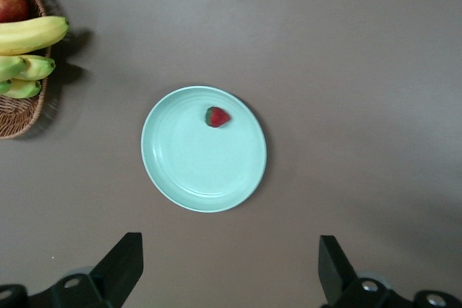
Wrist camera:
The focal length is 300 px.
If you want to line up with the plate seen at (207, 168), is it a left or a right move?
left
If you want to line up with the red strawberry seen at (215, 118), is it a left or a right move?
left
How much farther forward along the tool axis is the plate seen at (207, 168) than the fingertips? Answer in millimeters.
320 millimeters
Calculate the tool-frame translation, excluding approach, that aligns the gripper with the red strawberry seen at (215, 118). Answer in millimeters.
41 millimeters to the left; 68 millimeters up
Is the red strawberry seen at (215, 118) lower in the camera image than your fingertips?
no
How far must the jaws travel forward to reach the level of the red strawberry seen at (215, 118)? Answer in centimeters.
28.1 centimeters
